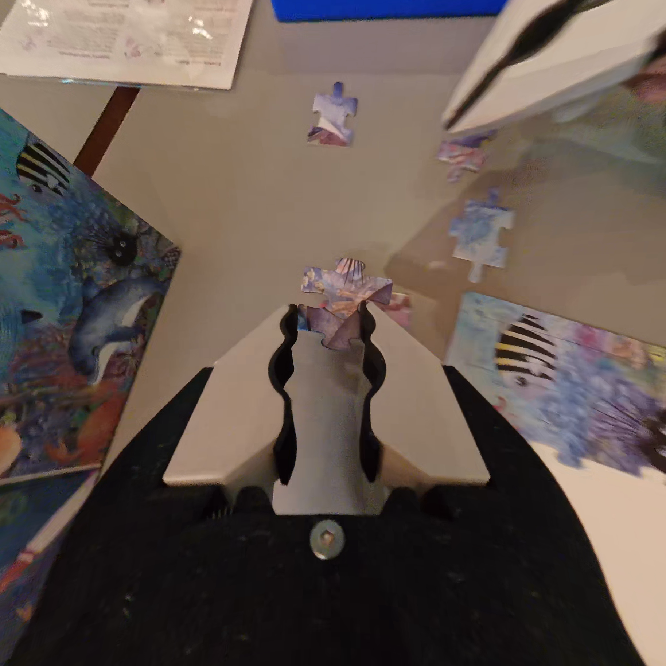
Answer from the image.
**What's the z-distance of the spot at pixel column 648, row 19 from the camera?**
3.9 inches

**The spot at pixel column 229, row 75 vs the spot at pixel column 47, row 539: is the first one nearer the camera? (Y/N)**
N

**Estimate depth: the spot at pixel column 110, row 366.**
7.0 inches

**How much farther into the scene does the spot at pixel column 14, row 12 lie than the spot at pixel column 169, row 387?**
3.0 inches

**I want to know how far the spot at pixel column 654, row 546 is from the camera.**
6.4 inches

